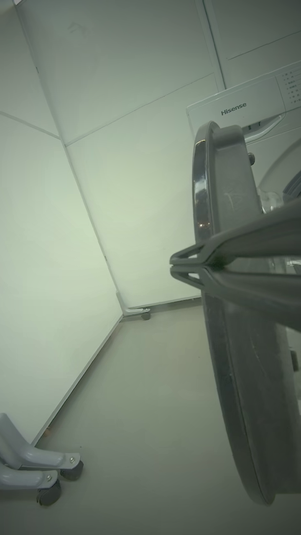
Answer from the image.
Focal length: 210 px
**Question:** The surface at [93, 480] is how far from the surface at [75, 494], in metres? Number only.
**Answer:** 0.06

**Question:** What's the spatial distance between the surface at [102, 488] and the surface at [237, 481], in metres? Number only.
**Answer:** 0.38

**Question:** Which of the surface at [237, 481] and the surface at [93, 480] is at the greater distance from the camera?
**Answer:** surface at [93, 480]

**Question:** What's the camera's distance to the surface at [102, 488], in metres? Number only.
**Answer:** 0.56

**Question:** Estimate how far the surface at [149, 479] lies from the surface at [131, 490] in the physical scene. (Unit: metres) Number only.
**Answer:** 0.06

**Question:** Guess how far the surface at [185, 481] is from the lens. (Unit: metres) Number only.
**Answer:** 0.51

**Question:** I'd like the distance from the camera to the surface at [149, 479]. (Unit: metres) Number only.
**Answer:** 0.55

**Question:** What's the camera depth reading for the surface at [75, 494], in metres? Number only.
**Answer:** 0.57

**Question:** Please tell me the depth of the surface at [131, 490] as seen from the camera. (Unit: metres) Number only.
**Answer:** 0.53

